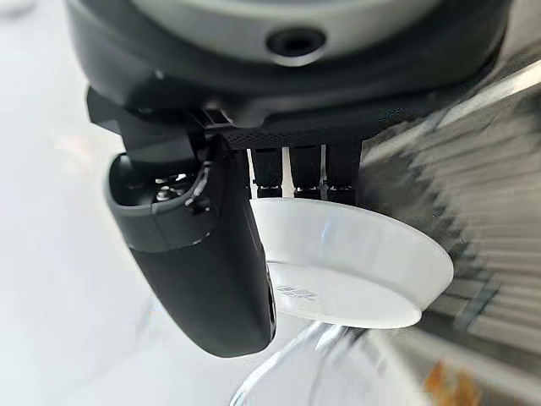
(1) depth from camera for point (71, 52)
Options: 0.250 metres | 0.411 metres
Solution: 0.411 metres
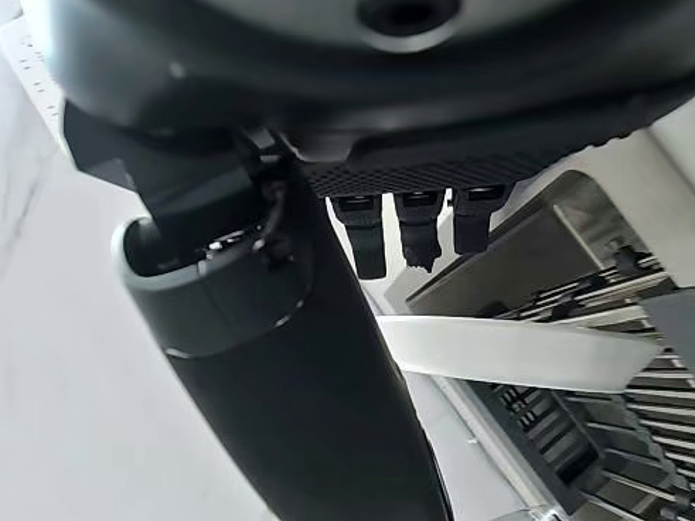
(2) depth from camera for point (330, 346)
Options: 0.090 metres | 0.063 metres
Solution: 0.063 metres
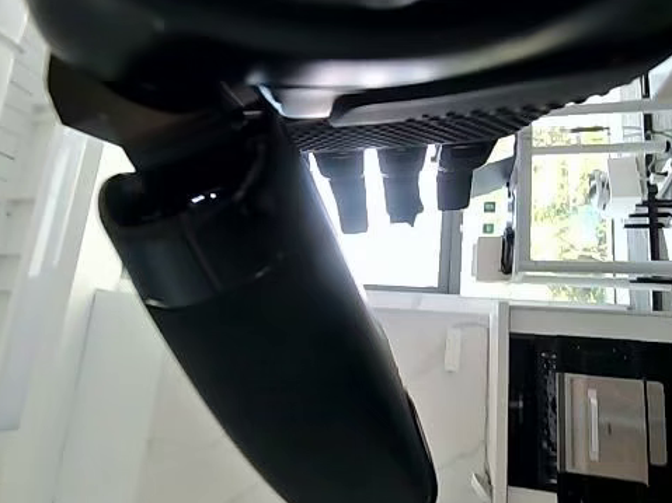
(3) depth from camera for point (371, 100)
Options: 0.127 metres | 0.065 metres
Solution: 0.065 metres
